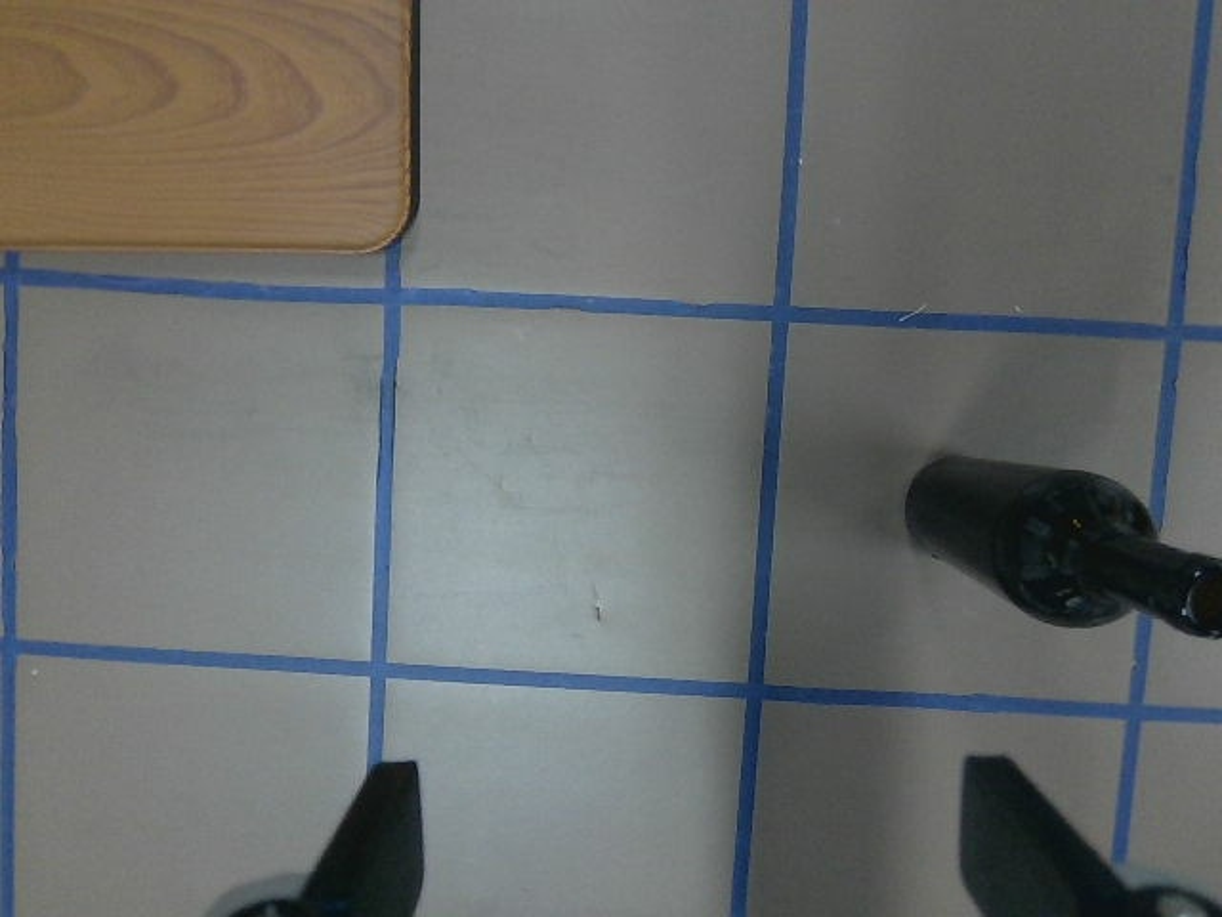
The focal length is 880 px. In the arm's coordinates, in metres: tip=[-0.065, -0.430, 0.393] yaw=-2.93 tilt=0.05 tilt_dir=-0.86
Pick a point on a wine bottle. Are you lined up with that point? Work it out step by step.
Wine bottle: pixel (1062, 543)
Going straight down, the gripper lands at: (652, 514)
Offset right in the image ≈ 0.175 m
Offset up in the image ≈ 0.006 m (measured parallel to the ground, though from here the point appears below the landing spot)
Image right, in the arm's axes = (cos(yaw), sin(yaw)) = (cos(-2.93), sin(-2.93)) = (-0.978, -0.210)
Image up, in the arm's axes = (-sin(yaw), cos(yaw)) = (0.210, -0.978)
Move = offset right × image right + offset up × image up = 0.175 × (-0.978, -0.210) + 0.006 × (0.210, -0.978) = (-0.170, -0.043) m
New position = tip + move = (-0.065, -0.430) + (-0.170, -0.043) = (-0.235, -0.473) m
Length of the move = √((-0.170)² + (-0.043)²) = 0.175 m
Lined up (within 0.02 m)? 0.175 ≥ 0.02, so no
